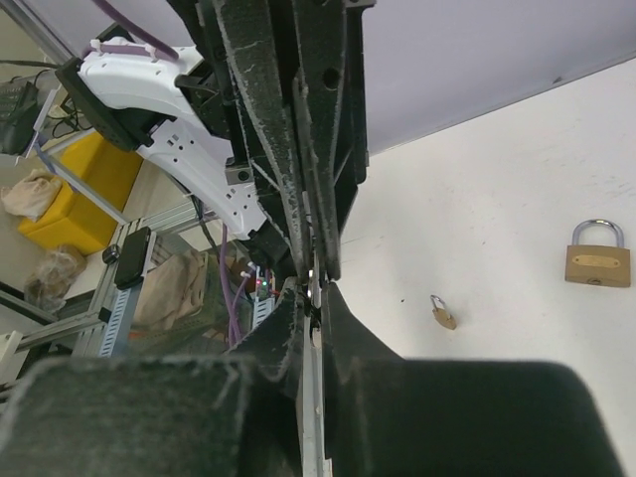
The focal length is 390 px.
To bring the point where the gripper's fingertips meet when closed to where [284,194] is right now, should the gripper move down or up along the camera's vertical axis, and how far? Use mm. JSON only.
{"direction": "up", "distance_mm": 36}

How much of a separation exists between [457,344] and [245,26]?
0.477 metres

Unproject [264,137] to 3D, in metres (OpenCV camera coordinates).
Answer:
(-0.022, -0.041, 0.154)

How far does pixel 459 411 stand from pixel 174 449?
0.075 ft

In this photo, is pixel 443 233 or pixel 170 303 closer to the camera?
pixel 443 233

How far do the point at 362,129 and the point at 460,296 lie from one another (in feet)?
1.356

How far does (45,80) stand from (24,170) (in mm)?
2296

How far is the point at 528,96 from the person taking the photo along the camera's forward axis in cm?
74.4

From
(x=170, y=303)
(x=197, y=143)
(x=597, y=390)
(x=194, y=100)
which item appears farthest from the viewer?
(x=170, y=303)

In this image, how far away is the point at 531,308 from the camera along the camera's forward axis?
49.8 centimetres

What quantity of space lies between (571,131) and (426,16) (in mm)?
319

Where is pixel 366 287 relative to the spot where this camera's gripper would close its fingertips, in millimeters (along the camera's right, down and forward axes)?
(76, 57, 471)

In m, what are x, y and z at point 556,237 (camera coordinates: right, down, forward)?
(0.335, -0.006, 0.540)

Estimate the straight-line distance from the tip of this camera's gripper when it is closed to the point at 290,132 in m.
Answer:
0.061

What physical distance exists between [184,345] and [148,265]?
0.272 meters

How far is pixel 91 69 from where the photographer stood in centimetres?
39.3

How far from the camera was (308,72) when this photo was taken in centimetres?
14.9

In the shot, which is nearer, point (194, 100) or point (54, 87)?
point (194, 100)

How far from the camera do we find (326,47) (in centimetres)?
14.6

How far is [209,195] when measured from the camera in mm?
539

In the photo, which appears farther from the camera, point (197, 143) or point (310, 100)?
point (197, 143)

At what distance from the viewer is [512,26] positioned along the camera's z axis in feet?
2.299

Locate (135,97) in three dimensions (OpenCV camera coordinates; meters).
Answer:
(-0.187, -0.146, 0.391)

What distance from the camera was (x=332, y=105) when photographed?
15.3 cm

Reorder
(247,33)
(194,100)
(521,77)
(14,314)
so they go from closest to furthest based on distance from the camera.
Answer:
(247,33) < (194,100) < (521,77) < (14,314)

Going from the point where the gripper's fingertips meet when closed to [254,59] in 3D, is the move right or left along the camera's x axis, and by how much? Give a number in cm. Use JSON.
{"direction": "left", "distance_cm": 2.3}

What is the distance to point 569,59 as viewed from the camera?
2.475 feet
